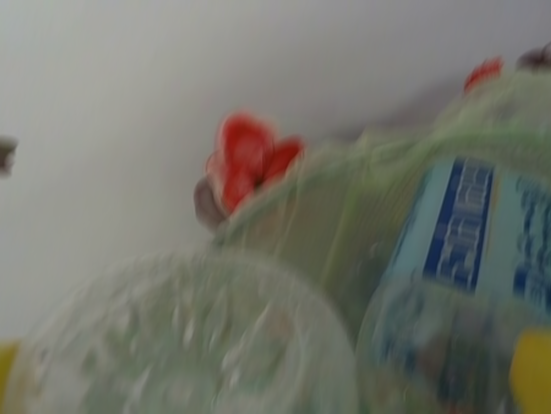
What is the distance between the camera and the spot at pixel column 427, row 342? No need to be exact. 13 cm
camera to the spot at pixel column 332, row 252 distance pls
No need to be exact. 25 cm
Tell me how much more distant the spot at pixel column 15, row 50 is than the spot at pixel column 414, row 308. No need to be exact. 11 cm
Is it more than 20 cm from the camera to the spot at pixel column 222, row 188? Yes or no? yes
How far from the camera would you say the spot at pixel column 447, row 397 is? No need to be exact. 13 cm
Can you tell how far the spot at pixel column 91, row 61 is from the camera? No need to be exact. 26 cm
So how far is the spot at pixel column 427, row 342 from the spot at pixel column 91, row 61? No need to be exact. 23 cm
